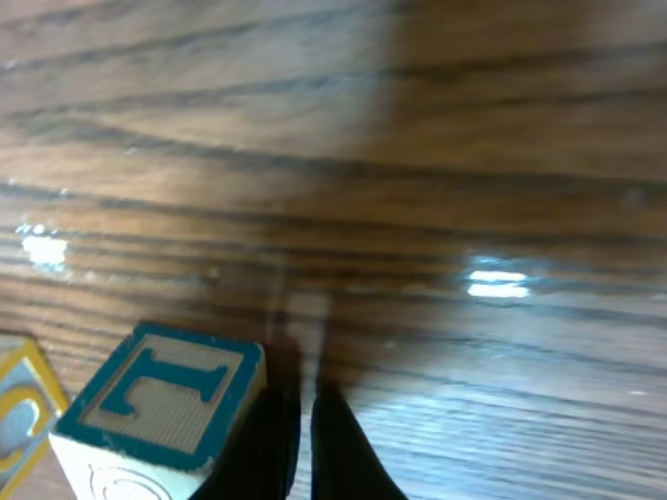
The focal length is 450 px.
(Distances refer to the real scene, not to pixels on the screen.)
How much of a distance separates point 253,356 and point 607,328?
0.201 ft

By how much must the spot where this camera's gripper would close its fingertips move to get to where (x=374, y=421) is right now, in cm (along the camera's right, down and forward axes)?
(1.8, 0.3, 0.2)

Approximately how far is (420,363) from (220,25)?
66mm

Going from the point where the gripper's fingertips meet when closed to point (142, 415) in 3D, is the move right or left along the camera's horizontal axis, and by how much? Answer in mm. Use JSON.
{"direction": "left", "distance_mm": 24}

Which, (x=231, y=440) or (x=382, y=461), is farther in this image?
(x=382, y=461)

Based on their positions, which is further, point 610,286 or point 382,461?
point 382,461

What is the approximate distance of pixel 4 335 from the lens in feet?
0.353

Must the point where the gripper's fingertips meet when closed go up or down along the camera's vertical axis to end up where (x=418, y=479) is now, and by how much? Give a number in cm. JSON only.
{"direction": "down", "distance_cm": 1.8}

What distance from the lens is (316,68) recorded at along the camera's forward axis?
6.3 cm

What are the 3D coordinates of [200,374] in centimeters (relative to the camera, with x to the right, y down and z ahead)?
(-2.6, 2.4, 8.5)

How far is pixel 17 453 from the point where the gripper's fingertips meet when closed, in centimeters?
6.9

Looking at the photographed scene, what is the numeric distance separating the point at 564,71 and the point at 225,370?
7.3 centimetres

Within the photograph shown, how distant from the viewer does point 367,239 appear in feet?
0.245

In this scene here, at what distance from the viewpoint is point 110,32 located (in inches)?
2.55

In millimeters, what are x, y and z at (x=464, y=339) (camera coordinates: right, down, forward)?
(23, 16, 81)

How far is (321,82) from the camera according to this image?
63 millimetres

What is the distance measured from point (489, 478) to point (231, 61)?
0.096 metres

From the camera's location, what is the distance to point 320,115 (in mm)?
66

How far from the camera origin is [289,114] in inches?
2.62

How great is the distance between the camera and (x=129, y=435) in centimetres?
7.4

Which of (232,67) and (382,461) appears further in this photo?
(382,461)

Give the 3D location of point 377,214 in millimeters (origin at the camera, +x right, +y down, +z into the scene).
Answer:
(7, -6, 72)

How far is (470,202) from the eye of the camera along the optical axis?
6.8 cm

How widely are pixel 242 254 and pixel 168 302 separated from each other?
22mm
